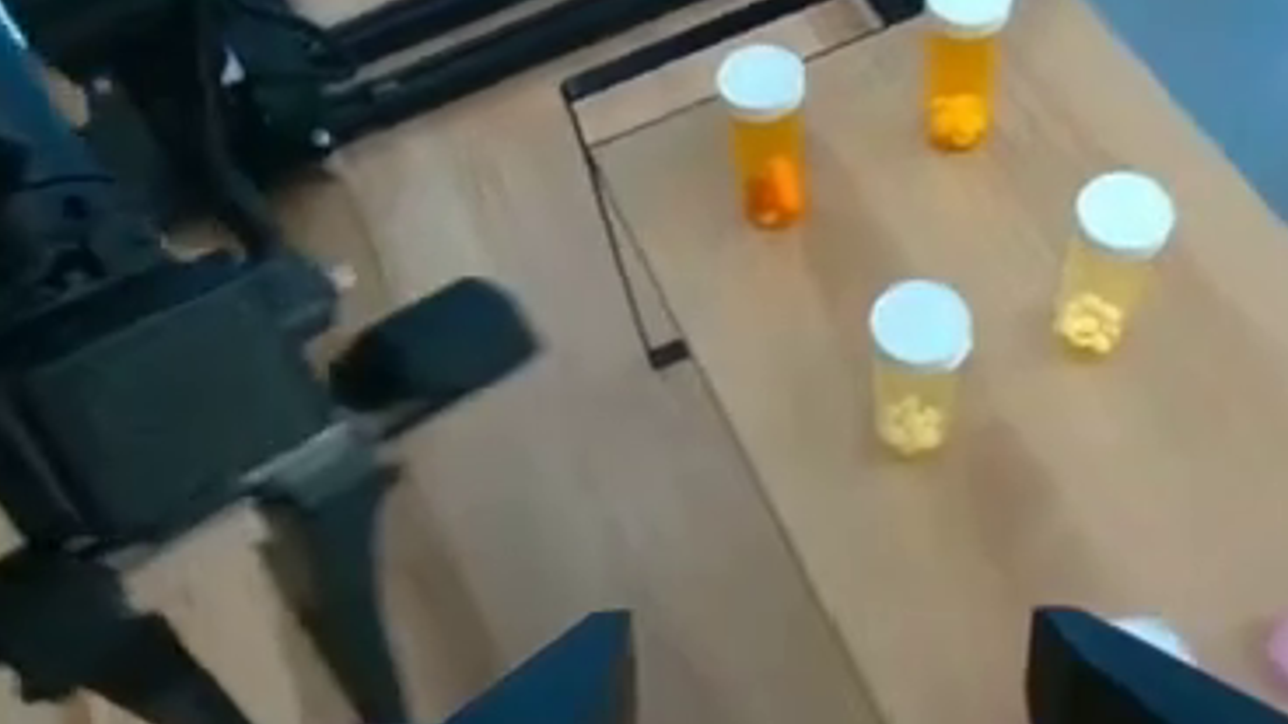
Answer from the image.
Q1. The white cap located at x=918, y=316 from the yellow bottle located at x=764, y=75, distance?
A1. Estimated: 101 mm.

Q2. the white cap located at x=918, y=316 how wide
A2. Best guess: 26 mm.

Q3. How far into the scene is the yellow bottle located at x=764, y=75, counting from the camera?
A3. 347 mm from the camera.

